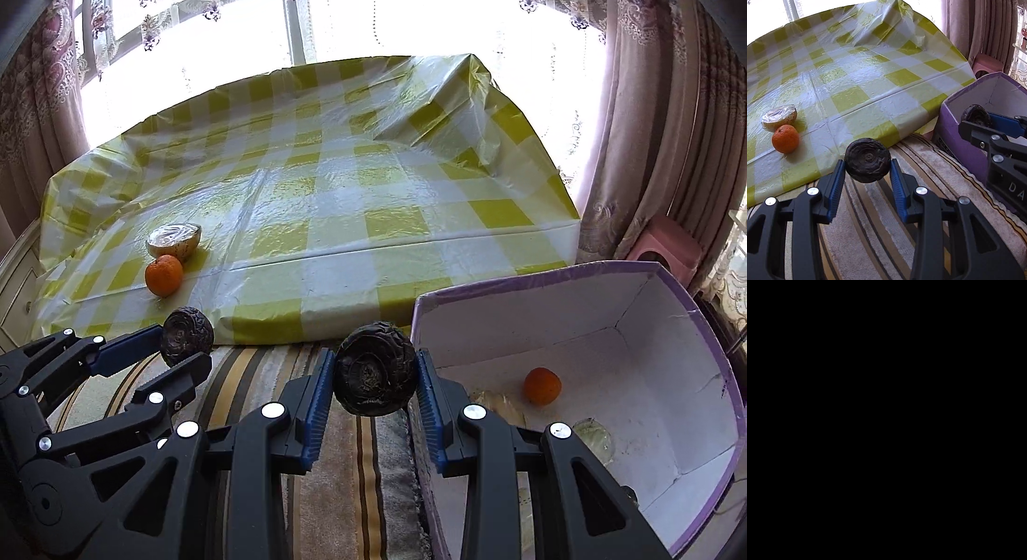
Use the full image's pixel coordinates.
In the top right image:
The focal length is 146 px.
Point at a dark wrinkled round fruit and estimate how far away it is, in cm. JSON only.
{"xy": [867, 160], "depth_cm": 11.7}
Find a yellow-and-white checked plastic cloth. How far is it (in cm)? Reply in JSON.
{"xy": [844, 78], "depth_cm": 29.9}
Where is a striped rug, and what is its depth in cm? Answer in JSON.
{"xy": [880, 220], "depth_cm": 10.4}
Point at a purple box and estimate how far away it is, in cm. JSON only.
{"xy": [959, 142], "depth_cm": 17.5}
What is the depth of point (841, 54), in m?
0.414
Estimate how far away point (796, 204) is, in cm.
6.2
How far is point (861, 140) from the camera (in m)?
0.123
